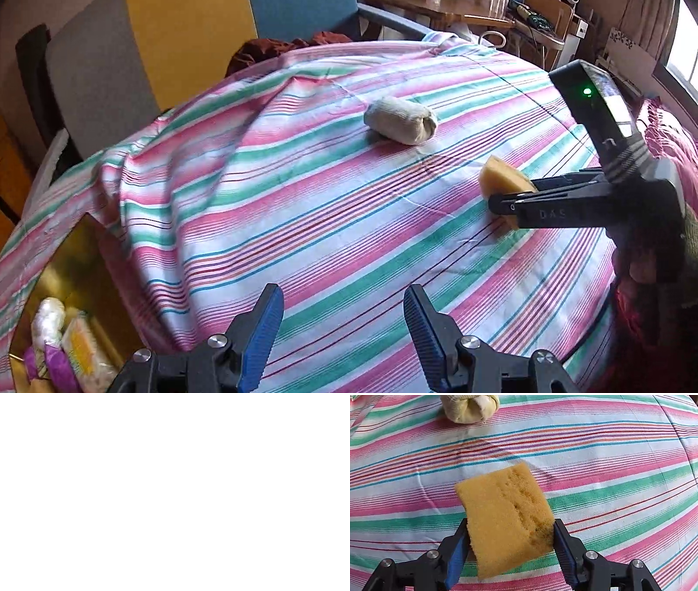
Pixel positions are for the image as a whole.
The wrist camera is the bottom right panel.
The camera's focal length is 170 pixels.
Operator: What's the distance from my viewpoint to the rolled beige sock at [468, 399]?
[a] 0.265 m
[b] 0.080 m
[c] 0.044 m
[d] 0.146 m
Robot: d
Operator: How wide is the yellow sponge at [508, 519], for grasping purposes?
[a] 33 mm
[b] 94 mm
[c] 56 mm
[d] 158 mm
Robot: c
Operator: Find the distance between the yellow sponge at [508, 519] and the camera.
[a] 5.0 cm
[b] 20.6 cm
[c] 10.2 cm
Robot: c
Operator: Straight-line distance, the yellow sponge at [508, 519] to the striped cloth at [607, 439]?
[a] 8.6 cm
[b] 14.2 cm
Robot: b
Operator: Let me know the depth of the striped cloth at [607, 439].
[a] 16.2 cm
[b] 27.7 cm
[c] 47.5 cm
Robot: a
